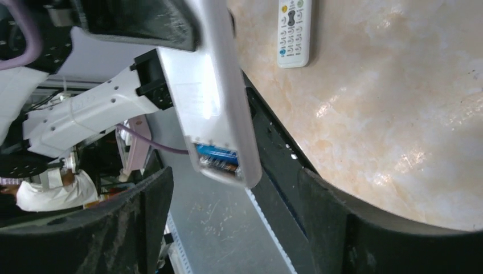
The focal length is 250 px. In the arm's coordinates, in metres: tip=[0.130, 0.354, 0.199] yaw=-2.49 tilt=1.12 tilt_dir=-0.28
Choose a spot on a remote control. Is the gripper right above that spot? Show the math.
Remote control: at (299, 13)
Spot straight below the gripper: (237, 172)
Gap right in the image ≈ -0.074 m (measured parallel to the ground, though from here the point appears right of the landing spot)
Gap up in the image ≈ 0.162 m
Image right, in the arm's axes = (cos(yaw), sin(yaw)) = (cos(-2.49), sin(-2.49)) = (-0.795, -0.606)
Image up, in the arm's axes = (-sin(yaw), cos(yaw)) = (0.606, -0.795)
Move = gap right × image right + gap up × image up = -0.074 × (-0.795, -0.606) + 0.162 × (0.606, -0.795) = (0.157, -0.084) m
Target = tip + move = (0.130, 0.354) + (0.157, -0.084) = (0.287, 0.270) m
Length of the move = √(0.157² + (-0.084)²) = 0.178 m
Lined up (within 0.02 m)? 0.178 ≥ 0.02, so no
